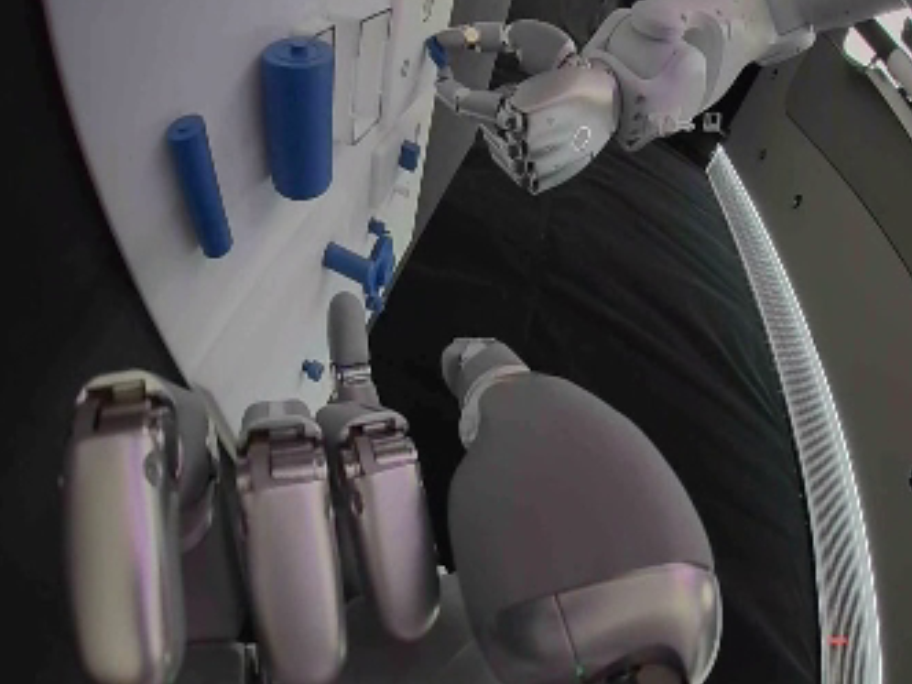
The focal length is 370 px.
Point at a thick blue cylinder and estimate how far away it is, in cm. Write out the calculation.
Position in the image: (295, 75)
Edge pixels: (298, 39), (298, 199)
Span in the image = 199 - 39 = 160 px
Actual span ≈ 6.1 cm
Depth = focal length * actual span / span in the image = 370 * 6.1 / 160 = 14.1 cm
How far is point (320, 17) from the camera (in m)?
0.152
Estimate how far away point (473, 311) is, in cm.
115.5
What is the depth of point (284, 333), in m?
0.229
